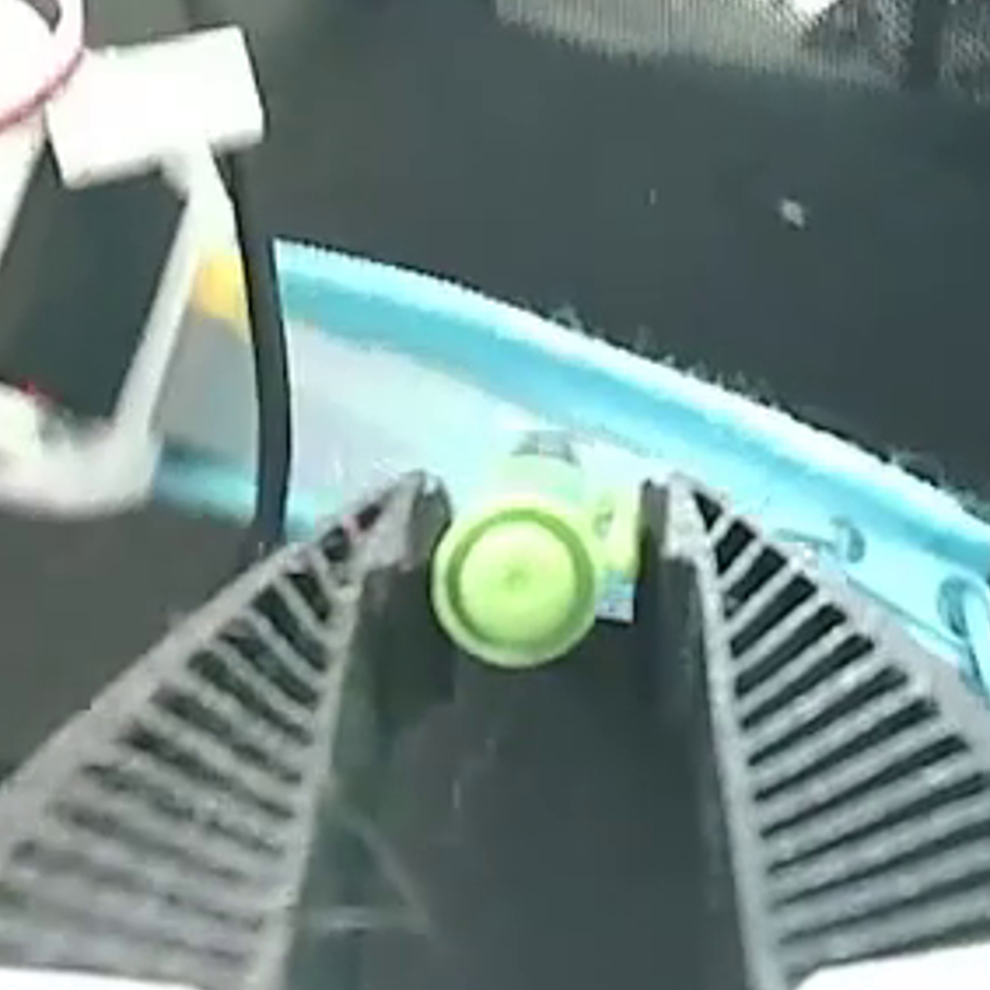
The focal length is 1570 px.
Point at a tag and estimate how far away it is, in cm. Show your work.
Pixel: (155, 103)
Endpoints: (50, 128), (254, 79)
Size in pixels = √((254 - 50)² + (128 - 79)²) = 210 px
Actual size ≈ 2.2 cm
Depth = focal length × actual size / size in pixels = 1570 × 2.2 / 210 = 16.4 cm
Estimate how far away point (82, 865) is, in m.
0.09
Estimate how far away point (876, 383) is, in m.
0.41
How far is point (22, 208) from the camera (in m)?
0.16
